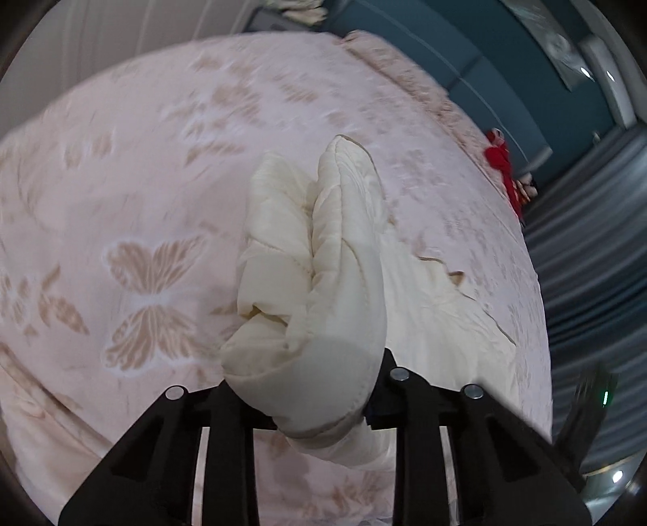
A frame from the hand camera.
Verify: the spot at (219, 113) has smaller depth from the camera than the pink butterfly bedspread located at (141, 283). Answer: No
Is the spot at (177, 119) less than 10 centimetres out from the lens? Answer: No
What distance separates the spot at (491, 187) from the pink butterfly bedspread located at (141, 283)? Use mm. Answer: About 1640 millimetres
